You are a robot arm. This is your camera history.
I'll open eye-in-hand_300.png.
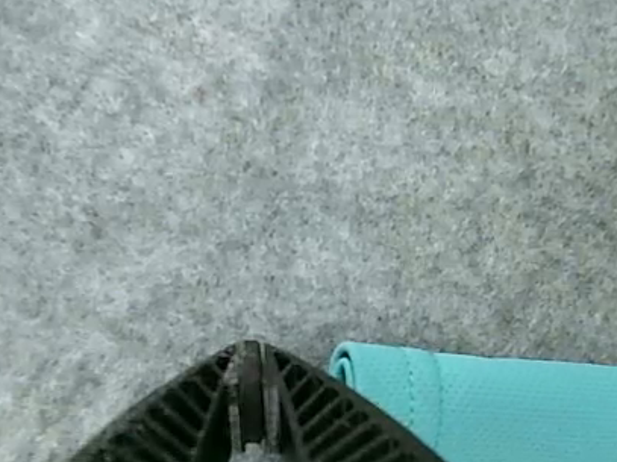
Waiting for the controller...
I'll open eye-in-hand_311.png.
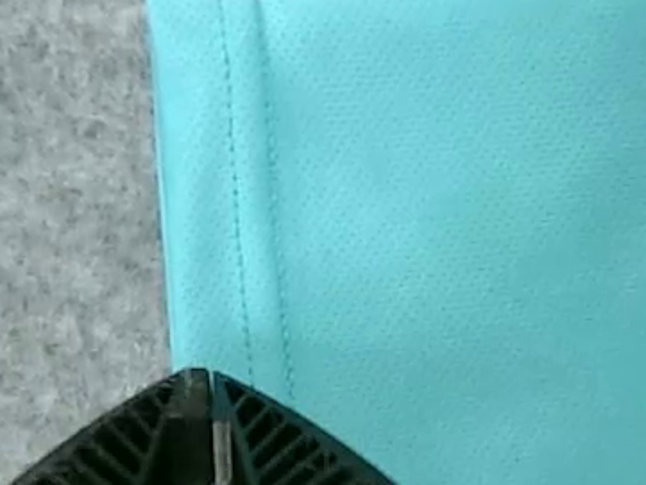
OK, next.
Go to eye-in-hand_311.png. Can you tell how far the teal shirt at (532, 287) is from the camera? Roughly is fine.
around 14 cm
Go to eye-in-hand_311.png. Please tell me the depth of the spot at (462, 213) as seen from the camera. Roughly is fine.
around 14 cm
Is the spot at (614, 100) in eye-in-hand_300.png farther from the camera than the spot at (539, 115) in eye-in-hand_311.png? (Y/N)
Y
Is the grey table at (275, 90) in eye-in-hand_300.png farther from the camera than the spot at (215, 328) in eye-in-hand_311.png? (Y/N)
Y
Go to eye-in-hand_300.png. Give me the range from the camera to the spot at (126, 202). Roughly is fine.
around 15 cm
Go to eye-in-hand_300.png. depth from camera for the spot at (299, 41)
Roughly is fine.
around 16 cm
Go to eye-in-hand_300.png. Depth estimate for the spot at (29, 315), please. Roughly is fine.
around 14 cm
